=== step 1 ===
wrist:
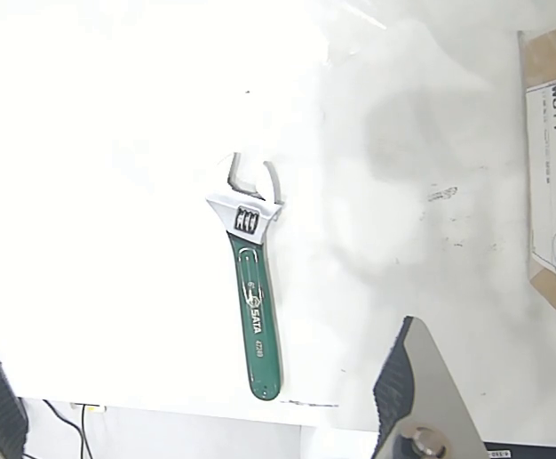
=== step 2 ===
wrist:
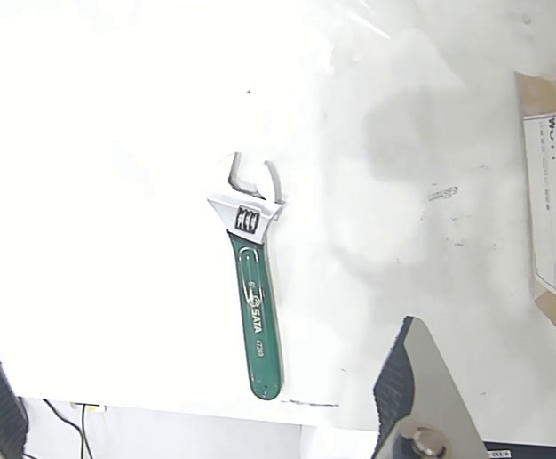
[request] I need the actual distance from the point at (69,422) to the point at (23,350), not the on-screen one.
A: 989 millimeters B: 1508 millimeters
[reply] A
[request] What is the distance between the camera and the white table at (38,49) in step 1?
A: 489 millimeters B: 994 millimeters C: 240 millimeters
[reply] C
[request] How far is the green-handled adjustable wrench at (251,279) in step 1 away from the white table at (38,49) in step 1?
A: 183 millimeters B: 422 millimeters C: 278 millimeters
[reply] A
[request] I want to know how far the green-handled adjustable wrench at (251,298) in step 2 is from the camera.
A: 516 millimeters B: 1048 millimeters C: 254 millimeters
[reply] C
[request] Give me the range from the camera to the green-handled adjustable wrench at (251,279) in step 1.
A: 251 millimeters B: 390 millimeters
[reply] A
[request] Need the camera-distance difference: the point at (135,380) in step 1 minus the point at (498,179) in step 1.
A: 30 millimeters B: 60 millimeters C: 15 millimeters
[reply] B
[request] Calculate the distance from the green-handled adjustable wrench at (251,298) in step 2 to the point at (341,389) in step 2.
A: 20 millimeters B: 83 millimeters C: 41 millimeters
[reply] B
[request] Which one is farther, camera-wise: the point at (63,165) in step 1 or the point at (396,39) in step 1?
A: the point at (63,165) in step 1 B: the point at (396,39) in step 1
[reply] A
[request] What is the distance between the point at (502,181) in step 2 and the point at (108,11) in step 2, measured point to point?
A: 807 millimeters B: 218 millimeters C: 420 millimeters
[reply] B
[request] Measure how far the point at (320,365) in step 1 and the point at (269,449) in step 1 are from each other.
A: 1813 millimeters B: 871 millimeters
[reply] B
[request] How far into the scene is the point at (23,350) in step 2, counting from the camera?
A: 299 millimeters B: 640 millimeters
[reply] A
